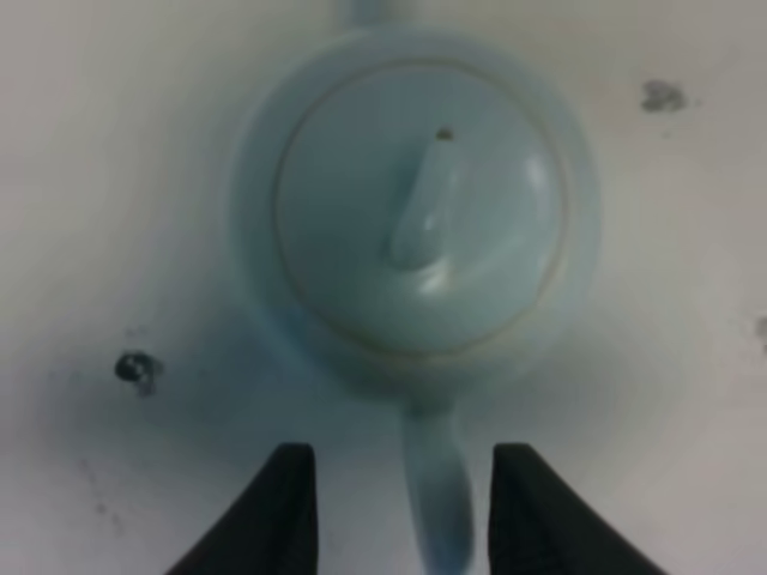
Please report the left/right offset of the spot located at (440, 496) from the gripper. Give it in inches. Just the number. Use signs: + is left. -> -0.4
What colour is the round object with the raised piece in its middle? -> It is a pale greyish blue.
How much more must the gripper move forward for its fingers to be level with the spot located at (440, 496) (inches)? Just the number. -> 2.2
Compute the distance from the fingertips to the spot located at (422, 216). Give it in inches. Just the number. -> 3.3
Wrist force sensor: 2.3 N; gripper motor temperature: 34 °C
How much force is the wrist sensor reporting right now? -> The wrist force sensor is reporting 2.3 N.
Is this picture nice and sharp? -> No, it looks soft and blurry overall.
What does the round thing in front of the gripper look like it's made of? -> Probably smooth plastic or painted metal
